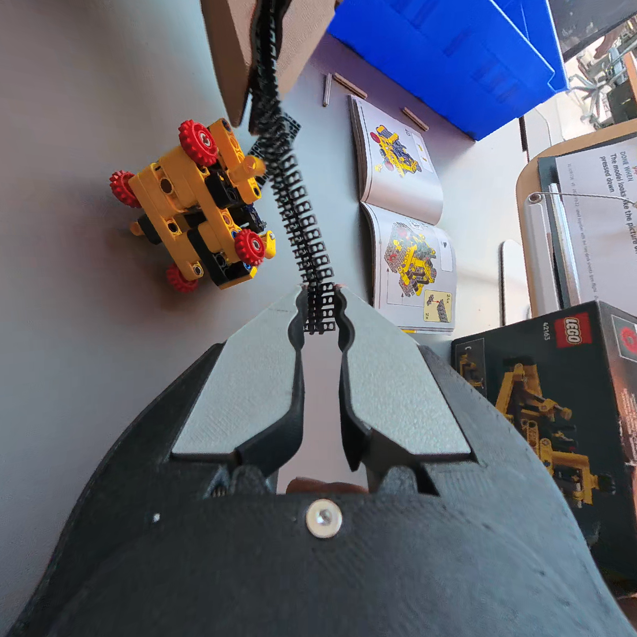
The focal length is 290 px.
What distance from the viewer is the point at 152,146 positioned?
0.609 feet

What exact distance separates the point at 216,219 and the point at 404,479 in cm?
12.9

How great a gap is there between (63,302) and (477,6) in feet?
1.31

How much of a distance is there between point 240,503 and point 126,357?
0.441 feet

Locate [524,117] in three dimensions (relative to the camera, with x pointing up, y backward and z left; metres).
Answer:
(0.365, -0.525, -0.374)

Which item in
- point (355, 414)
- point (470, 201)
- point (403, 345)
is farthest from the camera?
point (470, 201)

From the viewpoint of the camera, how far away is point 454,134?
385mm

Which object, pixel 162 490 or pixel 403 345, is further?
pixel 403 345

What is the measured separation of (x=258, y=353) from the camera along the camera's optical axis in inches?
3.60

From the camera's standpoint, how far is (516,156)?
0.47m

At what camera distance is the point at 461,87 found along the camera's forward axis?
33.6cm

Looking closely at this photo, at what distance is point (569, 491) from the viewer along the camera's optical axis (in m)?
0.17

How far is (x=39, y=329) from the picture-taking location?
14.0cm

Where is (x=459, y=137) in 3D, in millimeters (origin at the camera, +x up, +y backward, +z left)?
(243, -390, -190)

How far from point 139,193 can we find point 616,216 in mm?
371

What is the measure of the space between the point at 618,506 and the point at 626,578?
0.03 meters

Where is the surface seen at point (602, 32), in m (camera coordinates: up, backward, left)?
(0.979, -0.983, -0.972)

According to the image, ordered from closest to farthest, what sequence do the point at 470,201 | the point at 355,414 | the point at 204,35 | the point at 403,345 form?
the point at 355,414, the point at 403,345, the point at 204,35, the point at 470,201

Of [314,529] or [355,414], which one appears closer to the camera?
[314,529]

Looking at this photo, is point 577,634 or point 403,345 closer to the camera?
point 577,634

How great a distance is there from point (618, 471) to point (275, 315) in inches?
7.49

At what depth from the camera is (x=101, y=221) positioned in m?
0.16

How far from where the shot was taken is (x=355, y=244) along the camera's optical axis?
253mm
